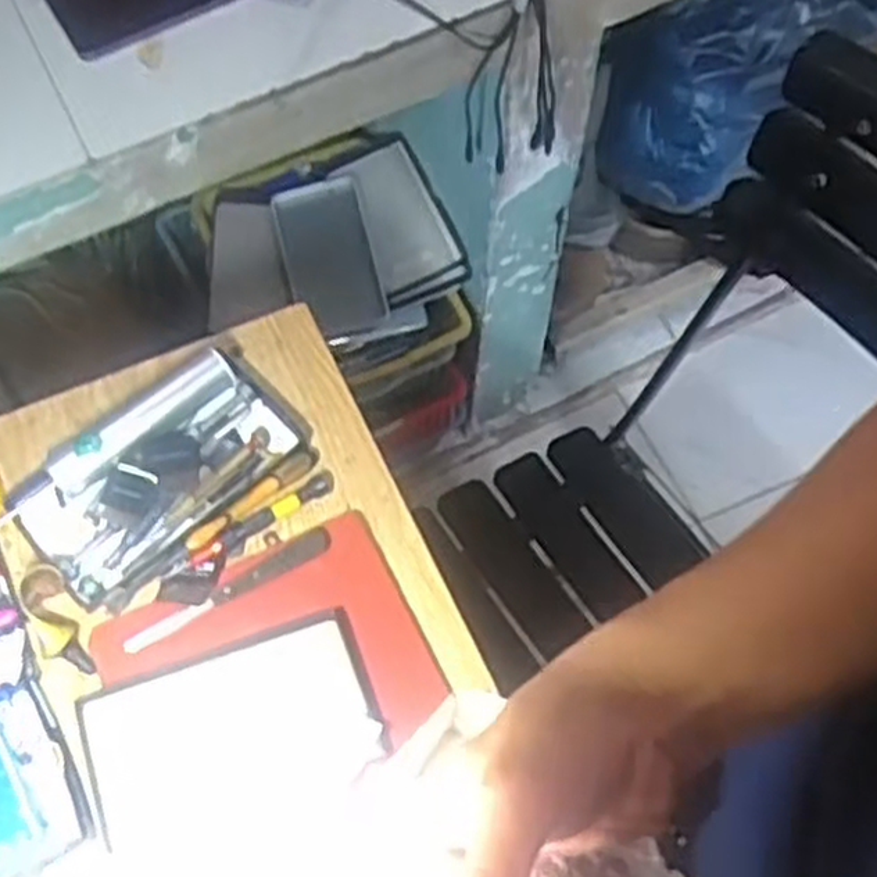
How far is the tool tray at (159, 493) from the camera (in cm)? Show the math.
Edge pixels: (45, 559), (258, 380)
True span ≈ 19.0 cm
Span in pixels = sqrt((258 - 45)^2 + (559 - 380)^2) = 278 px
Focal length ≈ 1060 px
Depth = focal length * true span / span in pixels = 1060 * 19.0 / 278 = 72.4 cm
